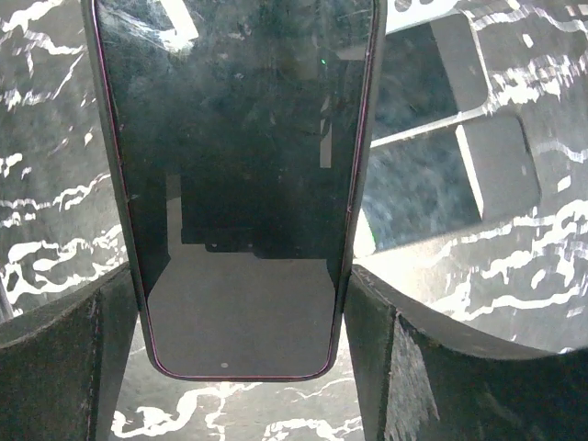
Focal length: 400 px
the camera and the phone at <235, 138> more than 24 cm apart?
no

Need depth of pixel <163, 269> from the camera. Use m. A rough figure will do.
Looks like 0.13 m.

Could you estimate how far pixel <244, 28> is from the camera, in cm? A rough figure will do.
Approximately 9 cm.

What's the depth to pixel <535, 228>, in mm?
293 mm or so.

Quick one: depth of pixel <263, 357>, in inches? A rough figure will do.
That's 6 in.

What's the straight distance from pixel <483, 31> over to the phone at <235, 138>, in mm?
roughly 254 mm

